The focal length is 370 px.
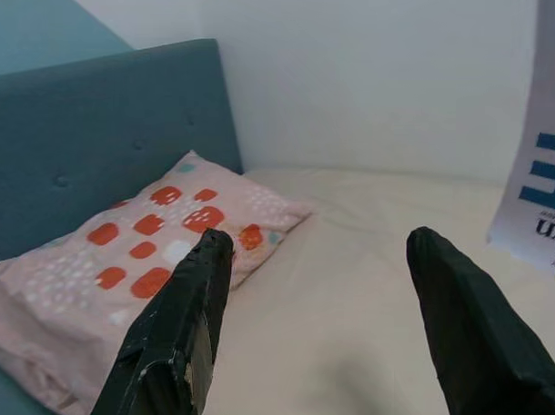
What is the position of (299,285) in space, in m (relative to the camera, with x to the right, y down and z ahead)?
(0.047, 0.162, 0.769)

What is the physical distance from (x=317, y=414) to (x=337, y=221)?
0.498m

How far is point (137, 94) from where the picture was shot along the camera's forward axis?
0.887 meters

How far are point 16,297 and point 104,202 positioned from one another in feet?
0.930

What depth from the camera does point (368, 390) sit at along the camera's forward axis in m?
0.547

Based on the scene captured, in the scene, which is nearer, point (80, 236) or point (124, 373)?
point (124, 373)

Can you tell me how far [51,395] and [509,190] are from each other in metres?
0.740

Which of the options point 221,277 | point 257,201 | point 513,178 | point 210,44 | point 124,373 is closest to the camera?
point 124,373

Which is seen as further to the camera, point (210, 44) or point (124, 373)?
point (210, 44)

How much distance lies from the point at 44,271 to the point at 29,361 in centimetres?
15.1

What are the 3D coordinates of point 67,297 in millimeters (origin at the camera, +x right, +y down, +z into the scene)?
(-350, 151, 619)

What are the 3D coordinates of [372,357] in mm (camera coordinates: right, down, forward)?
(153, 242, 593)

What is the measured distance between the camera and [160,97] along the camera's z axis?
94.7cm

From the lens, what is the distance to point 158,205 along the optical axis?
2.618 feet

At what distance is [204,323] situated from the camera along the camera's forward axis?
7.6 cm

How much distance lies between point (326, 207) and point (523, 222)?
0.754 metres

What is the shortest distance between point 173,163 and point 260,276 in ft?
1.397

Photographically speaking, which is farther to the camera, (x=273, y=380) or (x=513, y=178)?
(x=273, y=380)

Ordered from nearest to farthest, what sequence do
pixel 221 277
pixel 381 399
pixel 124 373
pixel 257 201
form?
1. pixel 124 373
2. pixel 221 277
3. pixel 381 399
4. pixel 257 201

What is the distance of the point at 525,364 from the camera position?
0.200 feet

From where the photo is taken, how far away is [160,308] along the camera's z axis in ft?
0.240

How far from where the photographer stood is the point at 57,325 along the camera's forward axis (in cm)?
59.9

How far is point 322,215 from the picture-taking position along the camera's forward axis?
3.189ft
